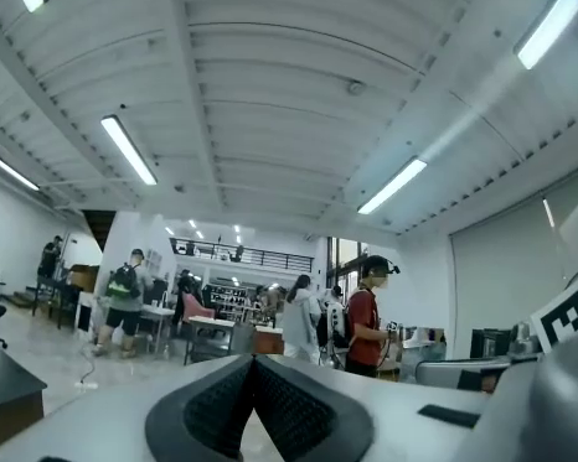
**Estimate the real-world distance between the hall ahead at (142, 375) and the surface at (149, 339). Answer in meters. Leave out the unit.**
0.96

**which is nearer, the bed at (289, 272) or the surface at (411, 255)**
Not in the image.

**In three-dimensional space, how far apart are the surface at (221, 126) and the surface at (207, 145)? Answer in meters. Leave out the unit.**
0.27

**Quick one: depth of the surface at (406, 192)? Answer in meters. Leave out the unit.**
2.71

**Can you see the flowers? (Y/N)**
N.

